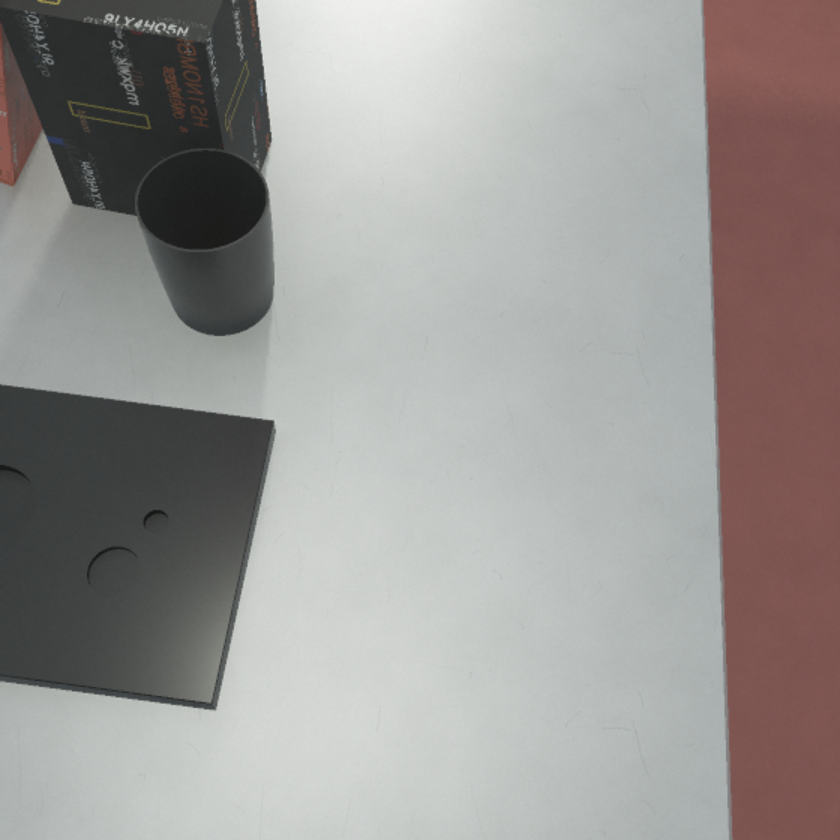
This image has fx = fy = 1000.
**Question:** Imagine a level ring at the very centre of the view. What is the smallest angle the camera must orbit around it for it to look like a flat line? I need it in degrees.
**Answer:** 62

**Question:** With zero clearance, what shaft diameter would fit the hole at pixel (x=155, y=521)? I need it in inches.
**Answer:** 0.4

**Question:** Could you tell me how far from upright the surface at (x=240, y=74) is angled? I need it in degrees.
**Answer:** 0

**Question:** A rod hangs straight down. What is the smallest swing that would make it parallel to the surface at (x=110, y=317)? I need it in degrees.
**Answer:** 90

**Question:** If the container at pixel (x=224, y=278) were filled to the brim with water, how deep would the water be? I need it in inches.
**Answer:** 2.5

